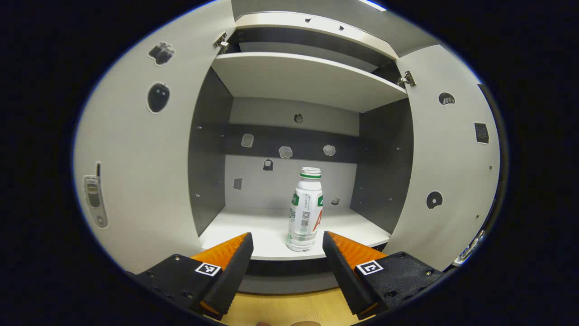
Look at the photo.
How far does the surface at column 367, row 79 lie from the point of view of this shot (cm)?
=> 26.1 cm
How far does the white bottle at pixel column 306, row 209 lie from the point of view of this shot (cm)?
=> 25.4 cm
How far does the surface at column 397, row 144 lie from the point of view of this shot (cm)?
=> 32.3 cm
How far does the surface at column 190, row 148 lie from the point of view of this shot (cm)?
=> 23.1 cm
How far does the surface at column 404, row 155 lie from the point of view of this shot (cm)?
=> 29.4 cm
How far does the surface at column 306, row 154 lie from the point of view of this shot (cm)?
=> 52.3 cm
